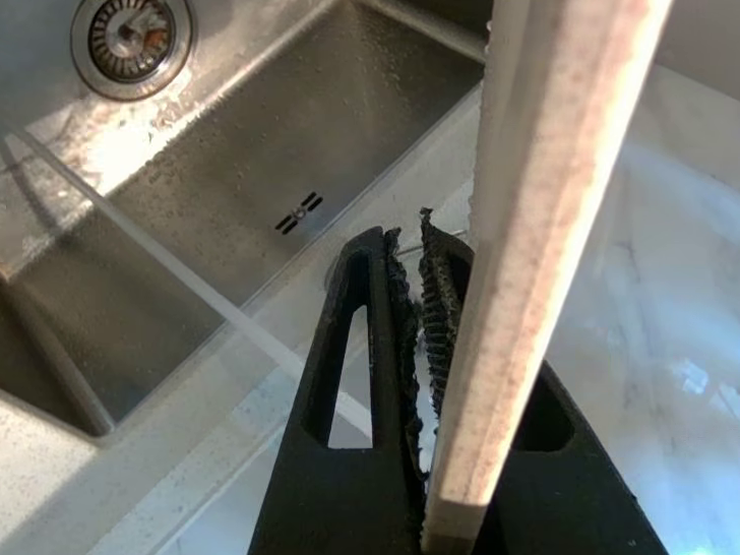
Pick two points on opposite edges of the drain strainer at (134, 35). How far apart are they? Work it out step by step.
Real span: about 11.3 cm
Opposite edges: (71, 35), (191, 35)
Span in the image = 191 - 71 = 120 px
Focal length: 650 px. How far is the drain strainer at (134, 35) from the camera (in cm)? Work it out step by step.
Depth = focal length * real span / span in the image = 650 * 11.3 / 120 = 61.2 cm
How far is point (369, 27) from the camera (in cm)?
70.3
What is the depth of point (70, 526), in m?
0.544
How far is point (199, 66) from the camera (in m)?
0.650
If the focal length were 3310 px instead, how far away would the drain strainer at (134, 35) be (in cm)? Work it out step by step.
Depth = focal length * real span / span in the image = 3310 * 11.3 / 120 = 311.7 cm
